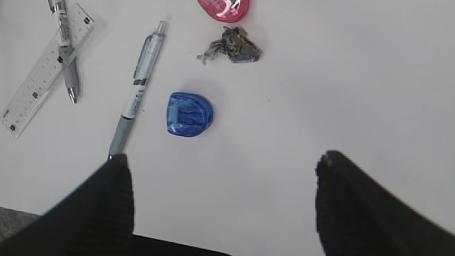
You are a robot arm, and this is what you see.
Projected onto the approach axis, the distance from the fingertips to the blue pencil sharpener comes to 21 cm.
